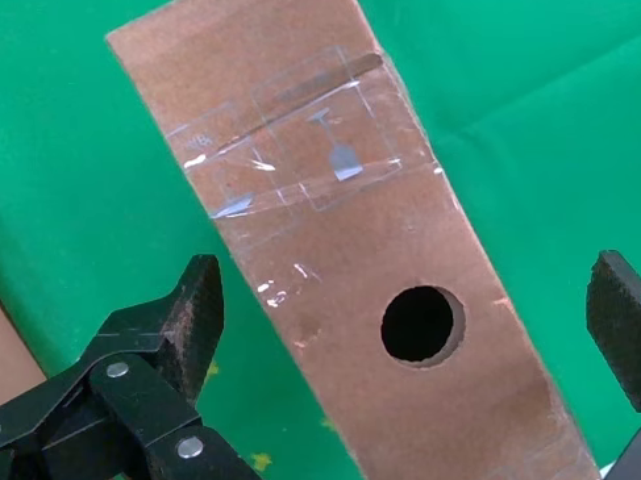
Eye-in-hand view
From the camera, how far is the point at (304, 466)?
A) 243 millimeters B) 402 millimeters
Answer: B
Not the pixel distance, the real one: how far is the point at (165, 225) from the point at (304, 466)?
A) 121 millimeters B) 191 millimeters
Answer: B
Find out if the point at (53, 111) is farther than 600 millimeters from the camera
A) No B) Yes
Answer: A
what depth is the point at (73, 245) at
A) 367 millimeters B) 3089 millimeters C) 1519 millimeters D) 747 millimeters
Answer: A
